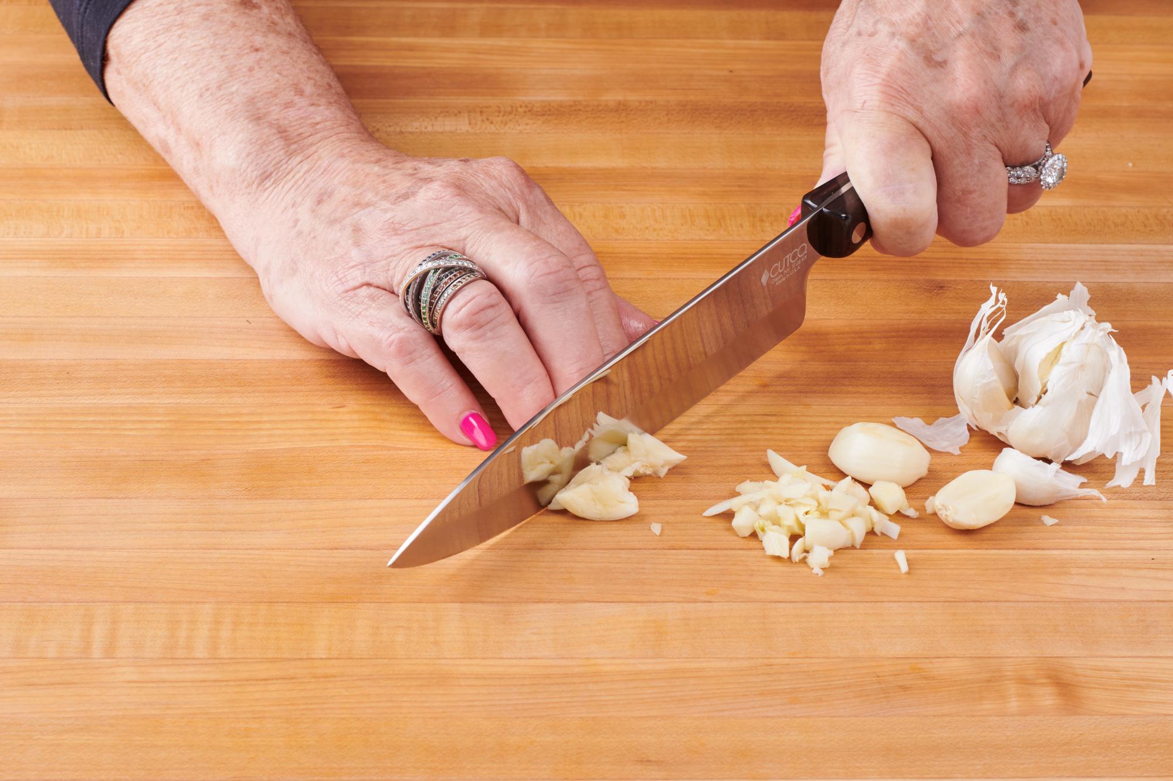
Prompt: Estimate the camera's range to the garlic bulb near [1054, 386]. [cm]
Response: 48.8 cm

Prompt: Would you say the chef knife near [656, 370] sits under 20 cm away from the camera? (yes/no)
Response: no

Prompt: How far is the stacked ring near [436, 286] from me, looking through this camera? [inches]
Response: 19.6 in

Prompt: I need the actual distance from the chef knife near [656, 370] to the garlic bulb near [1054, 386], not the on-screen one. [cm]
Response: 12.5 cm

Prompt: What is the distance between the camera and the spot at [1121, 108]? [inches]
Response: 26.2 in

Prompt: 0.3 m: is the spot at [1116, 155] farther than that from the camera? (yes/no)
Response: yes

